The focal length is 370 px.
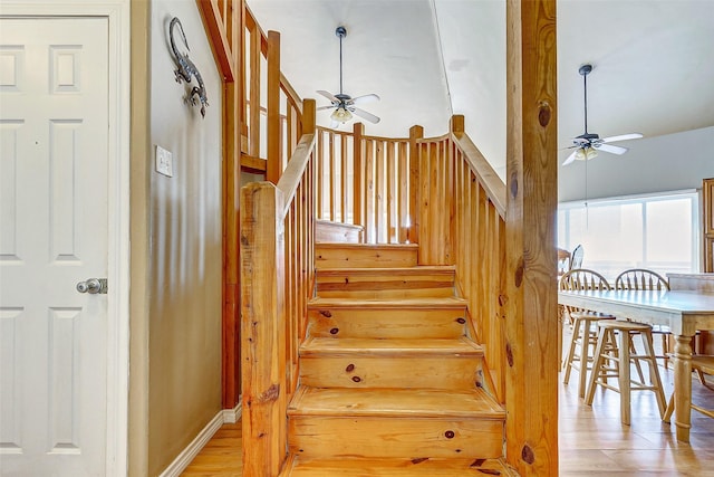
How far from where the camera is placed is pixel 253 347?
1397 mm

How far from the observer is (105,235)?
5.18 feet

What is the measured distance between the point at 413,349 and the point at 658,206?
556cm

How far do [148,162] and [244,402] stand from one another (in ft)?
3.53

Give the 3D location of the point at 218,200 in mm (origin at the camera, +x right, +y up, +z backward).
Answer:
(-857, 234, -2291)

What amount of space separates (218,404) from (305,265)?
99 centimetres

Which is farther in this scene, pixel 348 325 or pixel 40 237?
pixel 348 325

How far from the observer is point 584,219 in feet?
20.6

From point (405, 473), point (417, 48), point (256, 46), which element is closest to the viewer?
point (405, 473)

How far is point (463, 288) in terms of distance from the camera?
2.29m

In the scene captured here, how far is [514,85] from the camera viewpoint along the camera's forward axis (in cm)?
152

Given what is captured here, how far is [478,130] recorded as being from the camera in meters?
6.41

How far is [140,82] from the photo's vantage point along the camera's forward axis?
1.58 m

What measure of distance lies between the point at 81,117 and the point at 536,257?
1.97m

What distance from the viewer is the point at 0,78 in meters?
1.60

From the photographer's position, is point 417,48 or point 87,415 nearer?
point 87,415

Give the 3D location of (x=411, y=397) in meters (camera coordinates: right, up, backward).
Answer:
(0.26, -0.76, -1.77)

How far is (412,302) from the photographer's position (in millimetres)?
2189

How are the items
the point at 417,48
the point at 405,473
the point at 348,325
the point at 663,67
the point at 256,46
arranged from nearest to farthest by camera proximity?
1. the point at 405,473
2. the point at 348,325
3. the point at 256,46
4. the point at 663,67
5. the point at 417,48

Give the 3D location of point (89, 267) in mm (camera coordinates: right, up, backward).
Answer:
(-1131, -123, -1571)

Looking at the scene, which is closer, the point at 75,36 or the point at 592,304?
the point at 75,36

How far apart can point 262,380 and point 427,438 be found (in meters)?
0.77

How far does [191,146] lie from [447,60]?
4.76m
